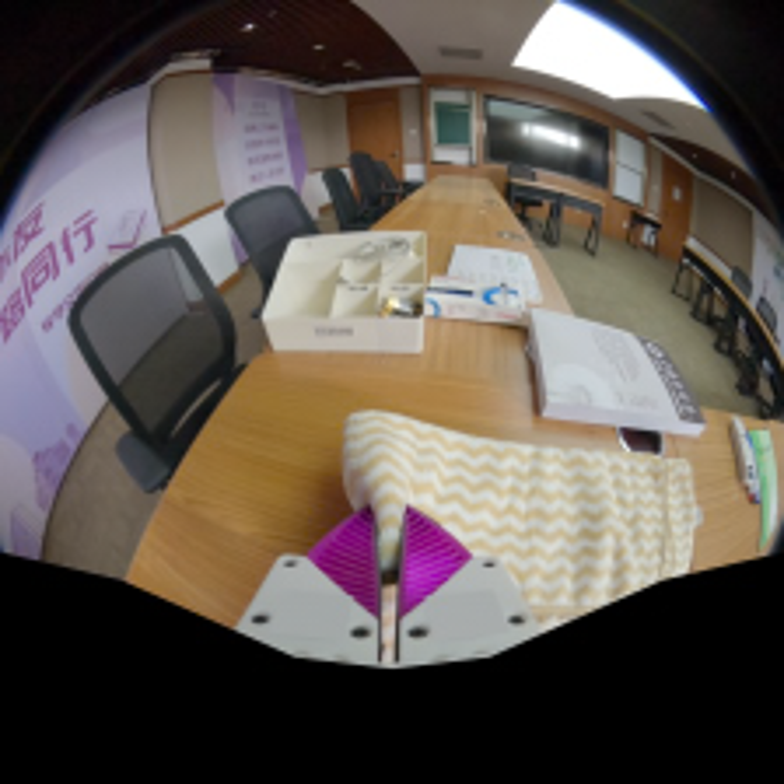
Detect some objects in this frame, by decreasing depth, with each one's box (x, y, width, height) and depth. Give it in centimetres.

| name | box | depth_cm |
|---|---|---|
| black table | [511, 178, 91, 78] | 266.3 |
| black mesh office chair | [374, 161, 50, 39] | 251.1 |
| black mesh office chair | [350, 150, 46, 67] | 202.1 |
| black mesh office chair | [374, 161, 32, 49] | 179.9 |
| black mesh office chair | [322, 168, 52, 63] | 161.4 |
| black mesh office chair | [224, 186, 94, 115] | 101.7 |
| black mesh office chair | [70, 234, 175, 260] | 61.0 |
| white thick book | [448, 245, 94, 59] | 57.9 |
| white organizer box | [262, 231, 165, 123] | 44.6 |
| blue white flat box | [424, 276, 104, 50] | 43.9 |
| white thick book | [528, 308, 176, 126] | 32.5 |

